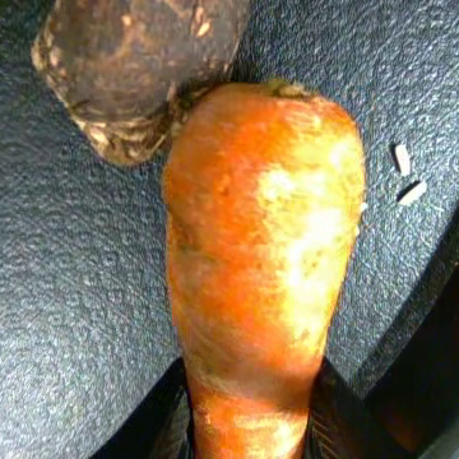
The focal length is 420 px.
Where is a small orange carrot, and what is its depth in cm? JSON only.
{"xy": [260, 255], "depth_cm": 6.2}
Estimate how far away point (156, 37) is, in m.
0.057
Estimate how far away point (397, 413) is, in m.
0.105
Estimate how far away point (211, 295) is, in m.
0.066
